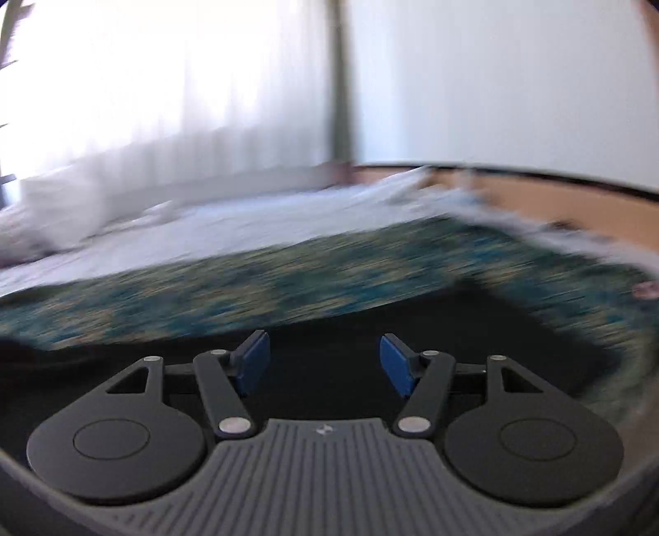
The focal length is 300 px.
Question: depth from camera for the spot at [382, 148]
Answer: 140.3 cm

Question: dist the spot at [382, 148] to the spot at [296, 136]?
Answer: 54.0 cm

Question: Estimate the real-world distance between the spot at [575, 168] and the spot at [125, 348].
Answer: 98.3 cm

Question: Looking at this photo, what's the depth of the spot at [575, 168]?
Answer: 58.4 cm

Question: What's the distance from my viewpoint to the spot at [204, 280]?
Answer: 47.8 cm

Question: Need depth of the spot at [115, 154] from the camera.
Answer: 129.3 cm

